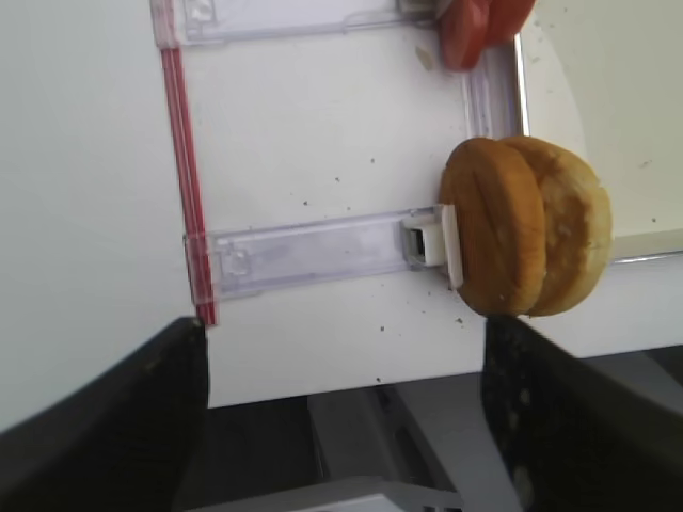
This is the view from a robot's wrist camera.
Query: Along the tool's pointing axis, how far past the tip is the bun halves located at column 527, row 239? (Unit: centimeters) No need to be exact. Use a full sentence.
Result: Counting only the direction the gripper points, the bun halves located at column 527, row 239 is ahead of the jaw tips by 9 centimeters.
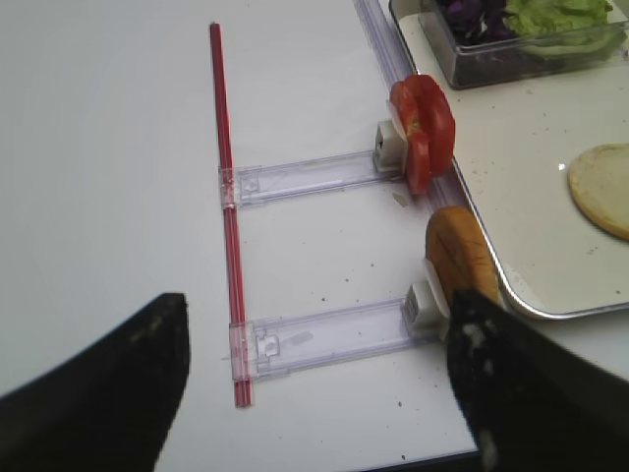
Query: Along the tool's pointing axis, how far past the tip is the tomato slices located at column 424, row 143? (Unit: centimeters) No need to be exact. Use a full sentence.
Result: Counting only the direction the gripper points, the tomato slices located at column 424, row 143 is ahead of the jaw tips by 24 centimeters.
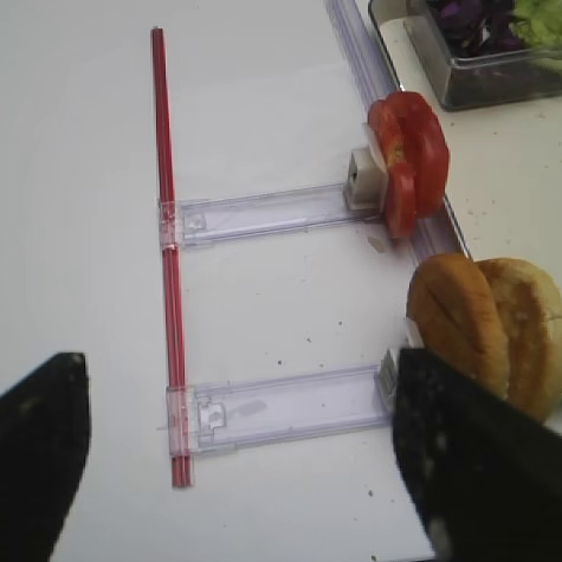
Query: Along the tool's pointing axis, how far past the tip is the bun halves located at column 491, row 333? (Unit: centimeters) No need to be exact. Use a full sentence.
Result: Counting only the direction the gripper points, the bun halves located at column 491, row 333 is ahead of the jaw tips by 12 centimeters.
